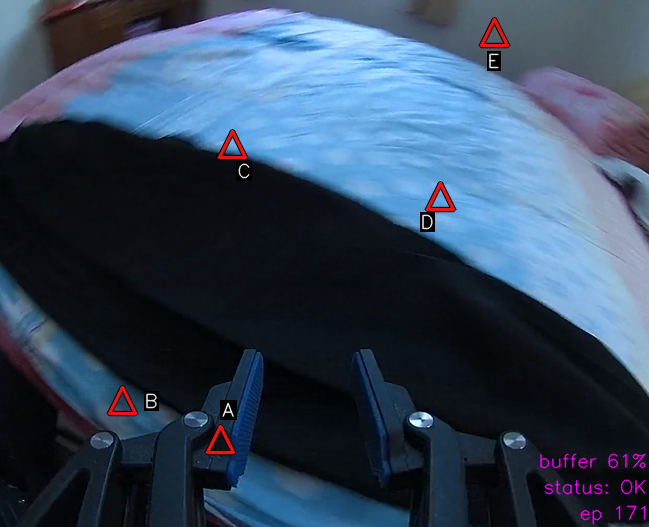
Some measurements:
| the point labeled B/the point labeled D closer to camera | The point labeled B |
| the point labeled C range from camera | 35.6 cm |
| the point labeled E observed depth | 148.9 cm |
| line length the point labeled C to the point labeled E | 220.0 cm |
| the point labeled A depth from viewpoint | 7.0 cm |
